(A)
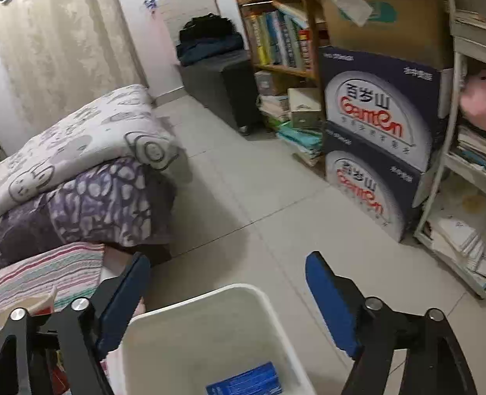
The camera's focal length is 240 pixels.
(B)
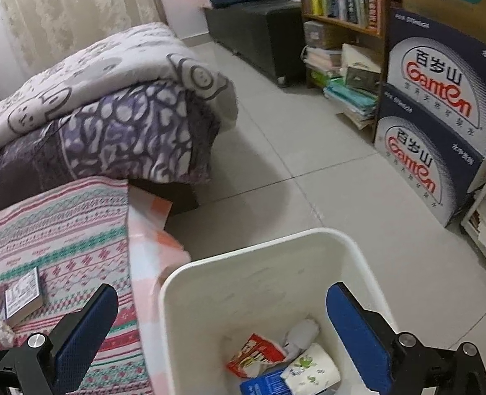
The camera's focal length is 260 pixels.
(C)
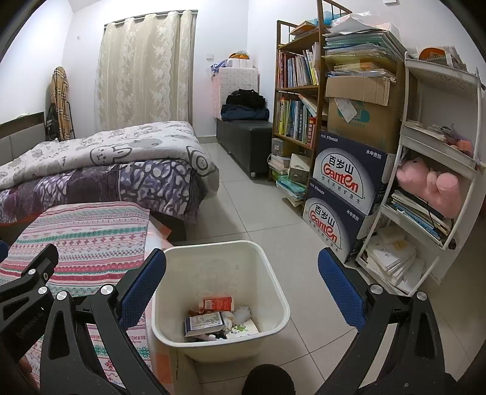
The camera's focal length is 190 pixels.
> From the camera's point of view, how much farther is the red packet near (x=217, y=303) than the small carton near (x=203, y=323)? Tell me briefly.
Close to 79 mm.
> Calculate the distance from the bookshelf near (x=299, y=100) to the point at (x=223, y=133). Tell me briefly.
About 1229 mm, straight-line.
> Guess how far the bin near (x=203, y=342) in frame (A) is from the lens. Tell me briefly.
Close to 373 mm.
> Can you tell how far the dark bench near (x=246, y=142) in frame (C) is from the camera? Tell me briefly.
1324 mm, roughly.
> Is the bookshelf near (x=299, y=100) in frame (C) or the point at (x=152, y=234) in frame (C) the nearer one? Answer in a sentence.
Pretty sure it's the point at (x=152, y=234) in frame (C).
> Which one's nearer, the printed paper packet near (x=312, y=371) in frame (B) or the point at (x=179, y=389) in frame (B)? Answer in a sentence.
I'd say the point at (x=179, y=389) in frame (B).
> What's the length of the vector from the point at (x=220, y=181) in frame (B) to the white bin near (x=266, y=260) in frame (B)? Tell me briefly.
About 493 mm.
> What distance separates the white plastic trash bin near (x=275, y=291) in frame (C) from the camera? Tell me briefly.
302 mm, roughly.
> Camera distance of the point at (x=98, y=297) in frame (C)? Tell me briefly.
Maybe 53 mm.
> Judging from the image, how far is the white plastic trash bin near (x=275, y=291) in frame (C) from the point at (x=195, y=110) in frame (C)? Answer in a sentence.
It's about 2549 mm.
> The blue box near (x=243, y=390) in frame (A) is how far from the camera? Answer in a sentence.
It's roughly 345 mm from the lens.
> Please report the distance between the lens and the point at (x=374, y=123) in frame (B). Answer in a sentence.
The point at (x=374, y=123) in frame (B) sits about 747 mm away.
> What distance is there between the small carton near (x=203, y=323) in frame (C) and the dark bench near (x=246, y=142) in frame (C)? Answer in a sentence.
It comes to 1191 mm.
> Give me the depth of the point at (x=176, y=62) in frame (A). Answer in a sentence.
Its depth is about 1814 mm.
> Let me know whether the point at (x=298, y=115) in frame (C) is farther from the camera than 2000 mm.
No.
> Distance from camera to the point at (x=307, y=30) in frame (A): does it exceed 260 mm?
Yes.
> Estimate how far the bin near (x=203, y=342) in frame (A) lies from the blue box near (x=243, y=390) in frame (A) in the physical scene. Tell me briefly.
Close to 129 mm.
